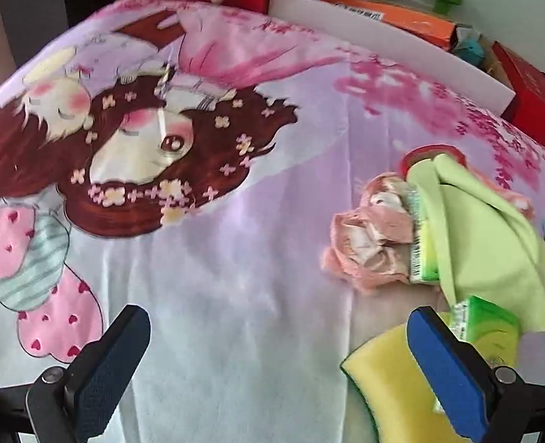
What's the depth to pixel (38,60)?
(1) 0.48 m
(2) 0.25 m
Answer: (2) 0.25 m
What's the depth to pixel (153,260)?
(1) 0.18 m
(2) 0.26 m
Answer: (1) 0.18 m
What's the depth to pixel (341,280)?
(1) 0.19 m
(2) 0.39 m
Answer: (1) 0.19 m
What's the depth to pixel (181,365)?
(1) 0.15 m
(2) 0.11 m
Answer: (1) 0.15 m
What's the depth to pixel (408,353)?
(1) 0.05 m
(2) 0.09 m
(3) 0.22 m
(4) 0.14 m
Answer: (4) 0.14 m
What's the depth to pixel (518,368)?
(1) 0.33 m
(2) 0.17 m
Answer: (2) 0.17 m
Find the distance between pixel (422,183) and the camera.
(1) 0.19 m
(2) 0.38 m
(3) 0.77 m
Answer: (1) 0.19 m
